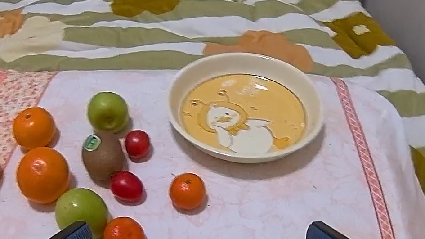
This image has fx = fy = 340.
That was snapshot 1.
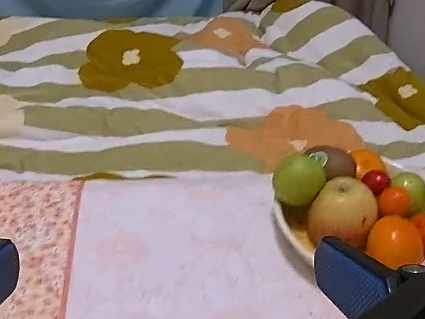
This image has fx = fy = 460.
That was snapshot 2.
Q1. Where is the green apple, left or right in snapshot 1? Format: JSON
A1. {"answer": "left"}

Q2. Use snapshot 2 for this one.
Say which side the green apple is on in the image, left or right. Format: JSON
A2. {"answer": "right"}

